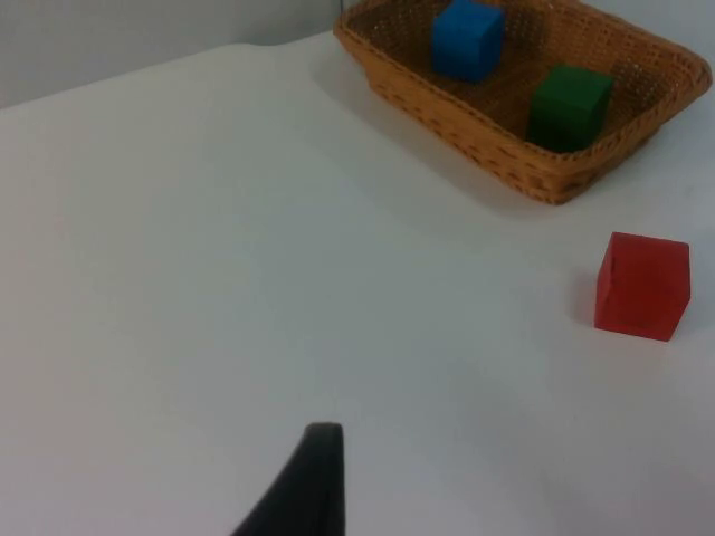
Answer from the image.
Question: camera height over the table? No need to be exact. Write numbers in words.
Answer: thirty-nine centimetres

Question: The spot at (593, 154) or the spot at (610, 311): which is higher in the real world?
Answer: the spot at (593, 154)

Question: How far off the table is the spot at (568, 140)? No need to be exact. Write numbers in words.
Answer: three centimetres

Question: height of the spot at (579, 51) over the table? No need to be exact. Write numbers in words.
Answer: four centimetres

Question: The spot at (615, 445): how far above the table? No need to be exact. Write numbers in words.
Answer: zero centimetres

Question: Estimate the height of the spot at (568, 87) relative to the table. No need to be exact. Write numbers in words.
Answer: six centimetres

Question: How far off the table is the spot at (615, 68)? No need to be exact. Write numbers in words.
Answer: four centimetres

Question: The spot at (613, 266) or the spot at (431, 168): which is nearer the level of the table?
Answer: the spot at (431, 168)

